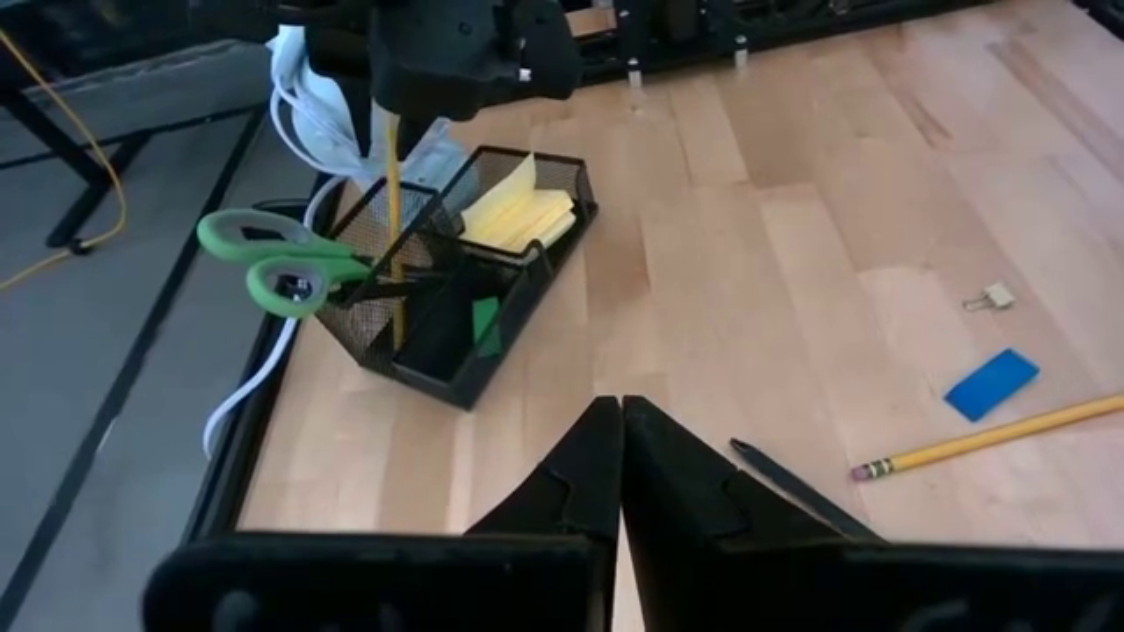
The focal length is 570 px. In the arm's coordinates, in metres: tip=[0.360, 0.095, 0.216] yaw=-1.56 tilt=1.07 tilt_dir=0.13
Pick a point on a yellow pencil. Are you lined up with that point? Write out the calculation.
Yellow pencil: pixel (392, 209)
Going straight down, the gripper lands: below the picture
Offset right in the picture ~ -0.156 m
Offset up in the picture ~ 0.248 m
Picture right, in the arm's axes = (cos(yaw), sin(yaw)) = (cos(-1.56), sin(-1.56)) = (0.011, -1.000)
Picture up, in the arm's axes = (-sin(yaw), cos(yaw)) = (1.000, 0.011)
Move = offset right * picture right + offset up * picture up = -0.156 * (0.011, -1.000) + 0.248 * (1.000, 0.011) = (0.246, 0.159) m
Target = tip + move = (0.360, 0.095) + (0.246, 0.159) = (0.606, 0.254) m
Distance to move = sqrt(0.246**2 + 0.159**2) = 0.293 m
Lined up (within 0.02 m)? 0.293 >= 0.02, so no
